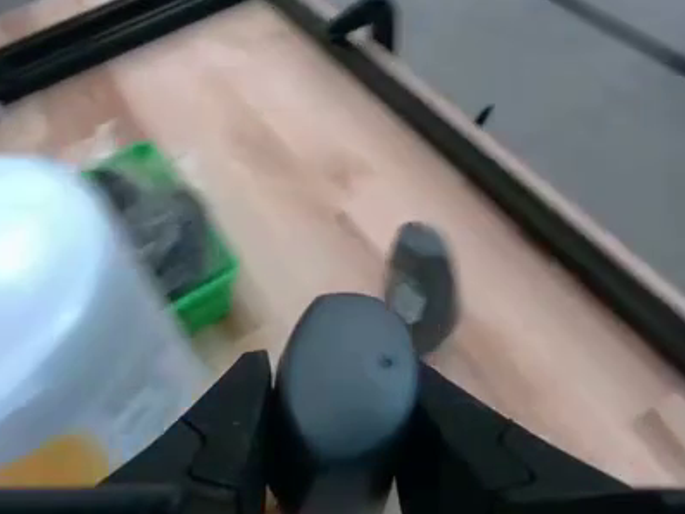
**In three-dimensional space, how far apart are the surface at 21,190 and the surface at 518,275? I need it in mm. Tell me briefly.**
The estimated distance from the surface at 518,275 to the surface at 21,190 is 325mm.

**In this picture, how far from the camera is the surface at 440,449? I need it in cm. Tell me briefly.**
The camera is separated from the surface at 440,449 by 7.5cm.

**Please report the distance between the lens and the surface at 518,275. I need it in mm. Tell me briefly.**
The surface at 518,275 has a depth from the camera of 403mm.

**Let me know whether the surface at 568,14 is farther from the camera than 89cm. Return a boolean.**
true

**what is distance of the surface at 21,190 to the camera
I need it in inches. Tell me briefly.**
The surface at 21,190 sits 6.7in from the camera.

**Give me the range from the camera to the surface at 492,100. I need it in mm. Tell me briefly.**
From where the picture was taken, the surface at 492,100 is about 1855mm away.

